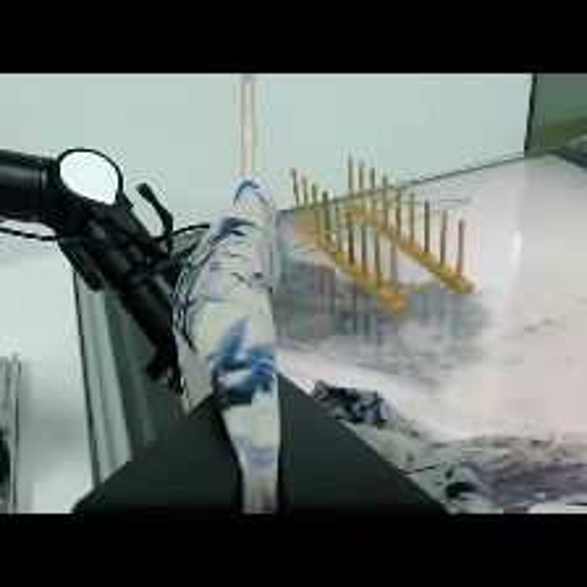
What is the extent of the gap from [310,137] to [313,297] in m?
0.374

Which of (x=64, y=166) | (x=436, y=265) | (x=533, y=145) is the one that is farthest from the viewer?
(x=533, y=145)

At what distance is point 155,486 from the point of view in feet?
0.335

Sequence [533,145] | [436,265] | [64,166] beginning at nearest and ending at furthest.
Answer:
[64,166]
[436,265]
[533,145]

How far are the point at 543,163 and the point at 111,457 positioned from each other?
40.73 inches

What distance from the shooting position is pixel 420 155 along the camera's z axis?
118.7cm

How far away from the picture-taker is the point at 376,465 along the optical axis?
10.5cm

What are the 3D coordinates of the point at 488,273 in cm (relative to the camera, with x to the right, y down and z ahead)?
(34.2, -7.3, 88.2)

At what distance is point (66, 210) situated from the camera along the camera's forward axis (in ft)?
1.889

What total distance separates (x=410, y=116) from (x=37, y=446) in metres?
0.882

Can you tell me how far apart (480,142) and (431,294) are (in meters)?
0.522

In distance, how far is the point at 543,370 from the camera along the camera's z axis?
688mm

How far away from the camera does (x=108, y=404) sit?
2.381 feet

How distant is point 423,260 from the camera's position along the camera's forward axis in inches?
35.76

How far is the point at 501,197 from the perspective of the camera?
3.599 feet

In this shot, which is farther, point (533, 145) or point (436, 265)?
point (533, 145)

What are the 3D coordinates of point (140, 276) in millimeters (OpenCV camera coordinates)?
(-109, -45, 569)

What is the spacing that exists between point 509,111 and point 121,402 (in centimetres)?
95.8

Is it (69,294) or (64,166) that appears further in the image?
(69,294)

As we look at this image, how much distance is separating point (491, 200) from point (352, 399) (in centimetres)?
66.7

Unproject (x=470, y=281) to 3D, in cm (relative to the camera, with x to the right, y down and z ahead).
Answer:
(30.2, -5.9, 84.4)

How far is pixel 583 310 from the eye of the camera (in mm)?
775
